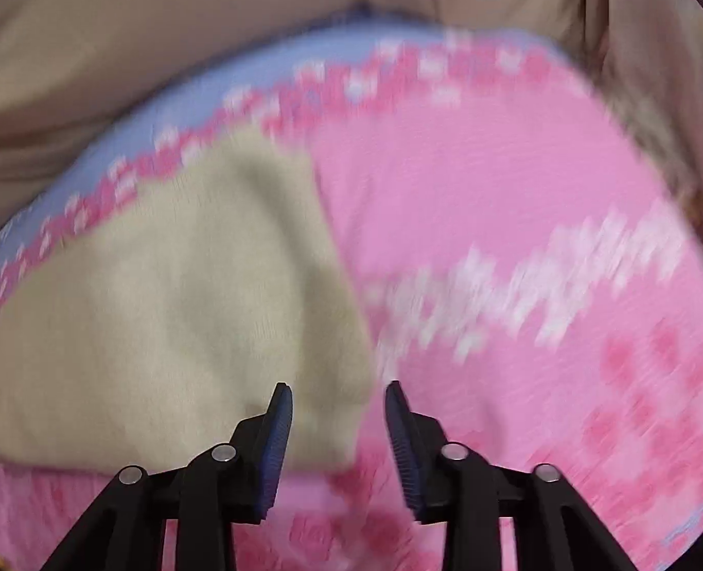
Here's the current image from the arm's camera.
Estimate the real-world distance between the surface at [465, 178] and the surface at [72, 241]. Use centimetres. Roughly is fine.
That's roughly 42 cm.
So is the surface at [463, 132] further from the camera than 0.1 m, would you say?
Yes.
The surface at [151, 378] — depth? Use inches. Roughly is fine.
The depth is 7 in.
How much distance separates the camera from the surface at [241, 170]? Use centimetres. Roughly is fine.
Looks like 25 cm.
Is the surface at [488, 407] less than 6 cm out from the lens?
No.
